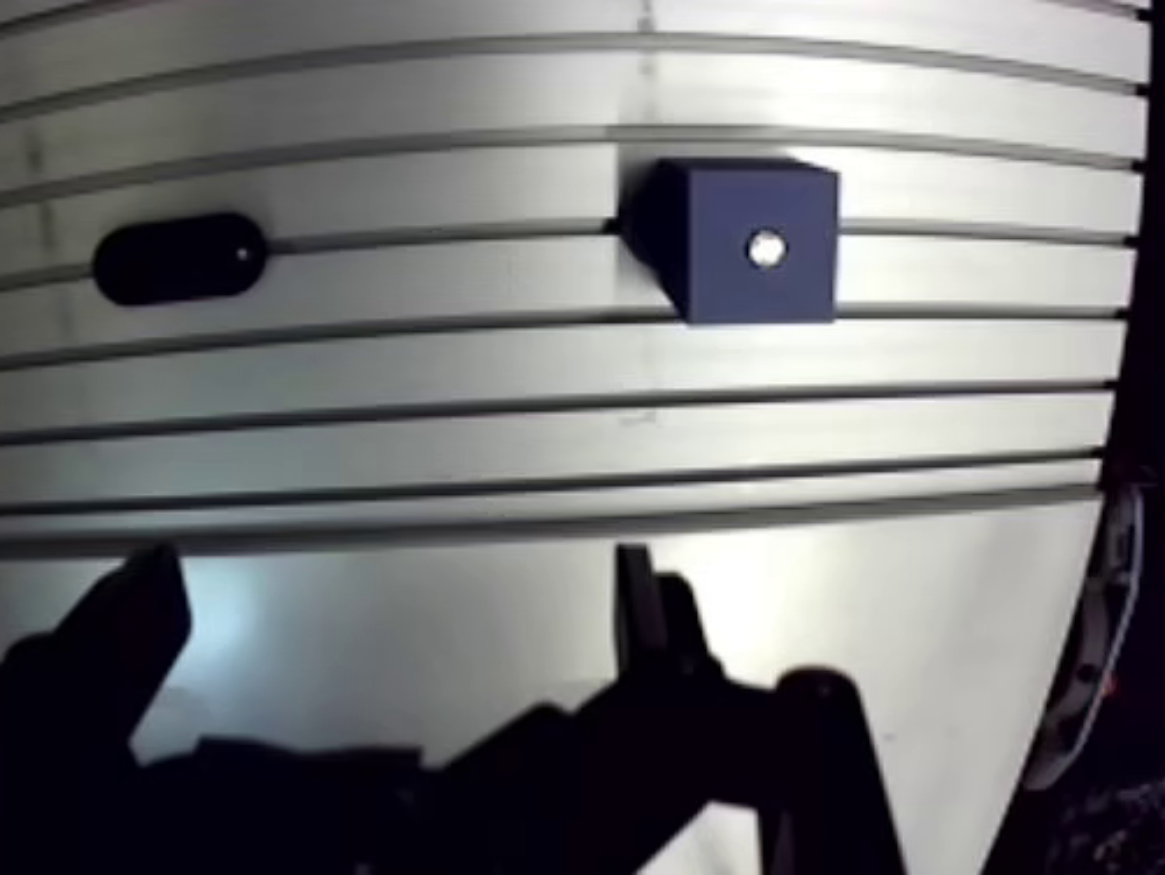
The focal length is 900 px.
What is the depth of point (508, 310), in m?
0.480
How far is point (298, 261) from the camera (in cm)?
46.1
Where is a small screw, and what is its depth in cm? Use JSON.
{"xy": [766, 245], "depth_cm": 39.9}
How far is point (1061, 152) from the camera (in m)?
0.459
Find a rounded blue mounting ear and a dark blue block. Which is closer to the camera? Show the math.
Rounded blue mounting ear: at (184, 259), depth ≈ 44.4 cm
Dark blue block: at (712, 201), depth ≈ 39.2 cm
Depths: 39.2 < 44.4
Closer to the camera: dark blue block
